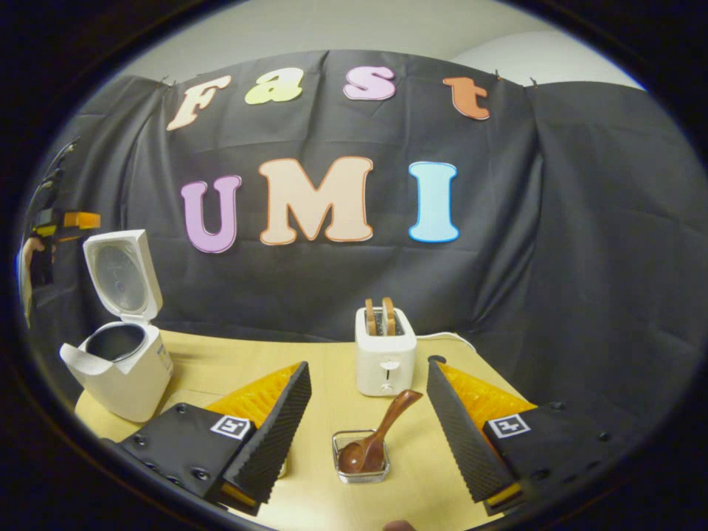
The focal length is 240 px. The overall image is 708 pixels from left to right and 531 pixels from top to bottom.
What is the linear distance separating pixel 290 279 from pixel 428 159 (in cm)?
67.1

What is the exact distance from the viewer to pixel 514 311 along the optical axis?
2.435ft

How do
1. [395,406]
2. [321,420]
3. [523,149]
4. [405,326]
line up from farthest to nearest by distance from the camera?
[523,149] > [405,326] > [321,420] > [395,406]

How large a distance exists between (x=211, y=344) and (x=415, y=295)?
713 mm

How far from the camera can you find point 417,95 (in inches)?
26.62

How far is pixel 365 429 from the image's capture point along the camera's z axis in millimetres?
364

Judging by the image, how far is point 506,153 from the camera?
2.263 ft

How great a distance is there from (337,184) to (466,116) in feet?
2.050

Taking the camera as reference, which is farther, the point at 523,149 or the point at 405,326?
the point at 523,149

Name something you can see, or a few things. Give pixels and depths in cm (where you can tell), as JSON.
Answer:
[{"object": "small clear holder", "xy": [361, 456]}, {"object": "rice cooker", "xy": [118, 355]}, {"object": "table", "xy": [240, 362], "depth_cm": 56.3}, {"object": "toaster", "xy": [386, 352], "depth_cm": 42.8}]

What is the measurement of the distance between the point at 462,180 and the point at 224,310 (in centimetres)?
103.4

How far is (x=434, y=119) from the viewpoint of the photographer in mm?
694

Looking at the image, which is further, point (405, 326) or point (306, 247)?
point (306, 247)

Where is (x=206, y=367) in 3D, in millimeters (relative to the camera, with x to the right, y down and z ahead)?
(-421, 317, 510)

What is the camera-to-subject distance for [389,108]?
0.689 meters

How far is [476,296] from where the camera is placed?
29.95 inches

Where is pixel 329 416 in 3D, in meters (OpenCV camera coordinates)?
(-0.060, 0.360, 0.404)

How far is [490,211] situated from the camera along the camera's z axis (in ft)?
2.338
